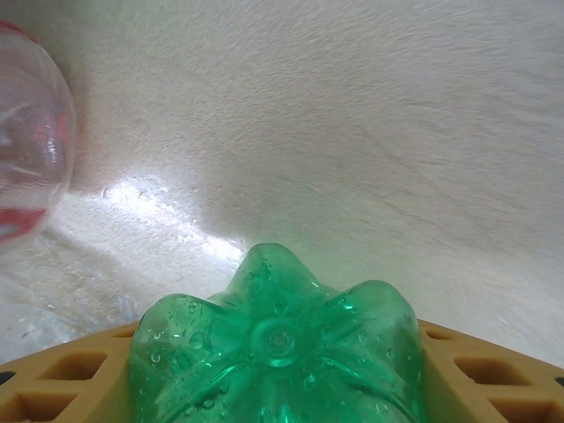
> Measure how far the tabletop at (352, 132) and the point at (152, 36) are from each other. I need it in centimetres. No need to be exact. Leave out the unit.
6
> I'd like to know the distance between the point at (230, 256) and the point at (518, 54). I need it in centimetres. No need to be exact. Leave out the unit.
10
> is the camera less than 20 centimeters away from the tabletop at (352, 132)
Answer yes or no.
yes
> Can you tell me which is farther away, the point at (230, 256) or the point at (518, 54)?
point at (230, 256)
